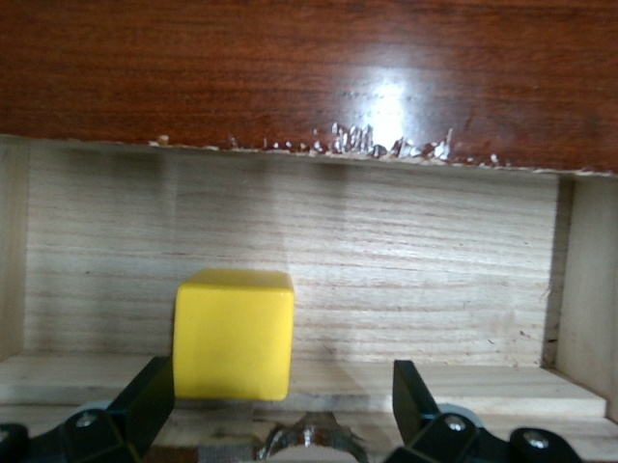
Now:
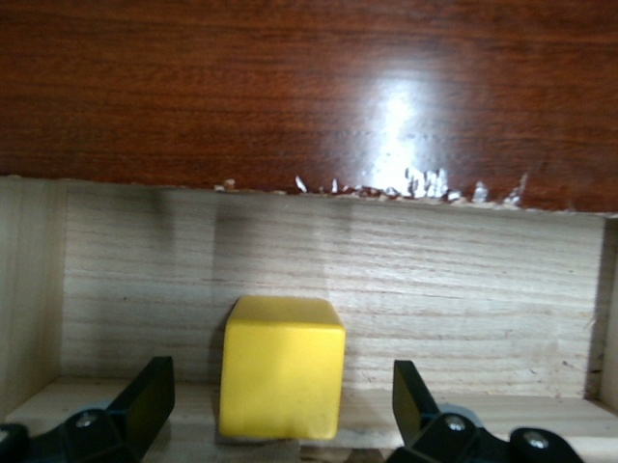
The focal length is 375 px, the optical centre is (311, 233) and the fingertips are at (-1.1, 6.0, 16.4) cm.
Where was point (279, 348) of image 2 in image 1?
[229, 311]
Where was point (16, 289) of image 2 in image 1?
out of view
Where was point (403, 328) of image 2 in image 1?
[362, 300]
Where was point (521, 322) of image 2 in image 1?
[479, 293]
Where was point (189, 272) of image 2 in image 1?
[151, 246]
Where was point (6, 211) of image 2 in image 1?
out of view
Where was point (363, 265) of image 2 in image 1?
[322, 238]
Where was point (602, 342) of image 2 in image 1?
[557, 312]
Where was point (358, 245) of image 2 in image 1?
[317, 219]
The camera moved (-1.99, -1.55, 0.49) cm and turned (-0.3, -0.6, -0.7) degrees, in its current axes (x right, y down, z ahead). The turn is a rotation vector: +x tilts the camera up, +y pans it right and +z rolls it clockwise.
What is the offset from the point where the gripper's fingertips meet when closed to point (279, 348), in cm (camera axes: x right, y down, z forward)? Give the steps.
In image 1: (229, 311)
Lens distortion: small
With the camera's turn undone = (229, 311) rotated by (0.3, 0.6, 0.7) degrees = (232, 308)
Parallax in x = 232 - 279 = -47 px
Pixels from centre = 232 - 311 = -79 px
Depth = (focal length × move right - pixels from centre × move ahead) / parallax = (375 × (-1.99) - (-79) × 0.49) / (-47) = (-746.25 - (-38.71)) / (-47) = -707.54 / (-47) = 15.1 cm
Right of the camera = (x - centre x) × depth / focal length = (279 - 311) × 15.1 / 375 = -1.3 cm
Down from the camera = (y - centre y) × depth / focal length = (348 - 233) × 15.1 / 375 = 4.6 cm
Offset = (right, down, depth) - fingertips = (-1.3, 4.6, 15.1) - (-1.1, 6.0, 16.4) = (-0.2, -1.4, -1.3) cm
Would closing now pinch that exact spot? maybe
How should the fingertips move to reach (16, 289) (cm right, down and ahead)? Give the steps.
In image 1: out of view, so can't triangulate
Estimated depth ≈ 16.0 cm
Right of the camera ≈ -12.7 cm
Down from the camera ≈ 2.5 cm
Offset = (right, down, depth) - fingertips = (-12.7, 2.5, 16.0) - (-1.1, 6.0, 16.4) = (-11.6, -3.5, -0.4) cm
Would closing now pinch that exact spot? no
